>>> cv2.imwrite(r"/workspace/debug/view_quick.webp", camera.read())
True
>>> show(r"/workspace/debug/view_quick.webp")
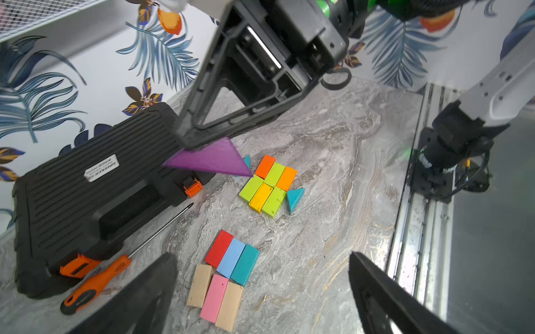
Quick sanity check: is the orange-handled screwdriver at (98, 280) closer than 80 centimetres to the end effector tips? yes
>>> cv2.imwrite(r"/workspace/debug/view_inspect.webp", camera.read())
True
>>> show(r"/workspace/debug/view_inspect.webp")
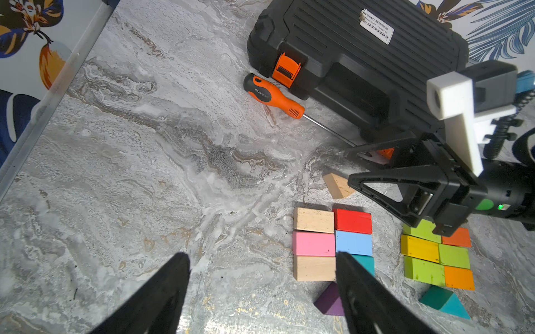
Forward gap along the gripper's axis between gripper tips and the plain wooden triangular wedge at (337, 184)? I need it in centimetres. about 17.9 centimetres
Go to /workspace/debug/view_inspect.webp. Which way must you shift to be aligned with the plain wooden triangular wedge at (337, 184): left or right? right
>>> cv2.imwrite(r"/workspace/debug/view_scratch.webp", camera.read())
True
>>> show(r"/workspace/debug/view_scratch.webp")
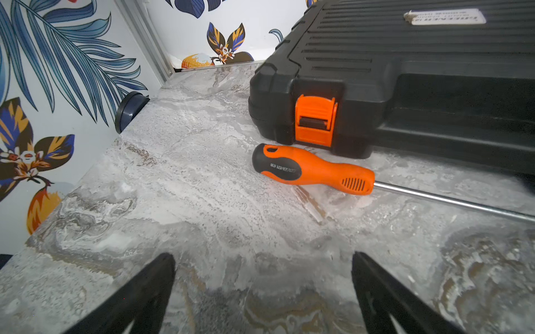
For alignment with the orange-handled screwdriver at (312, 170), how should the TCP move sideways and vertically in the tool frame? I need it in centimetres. 4.3 centimetres to the right; 0.4 centimetres up
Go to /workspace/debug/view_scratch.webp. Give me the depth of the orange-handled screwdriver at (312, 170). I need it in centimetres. about 16.5 centimetres
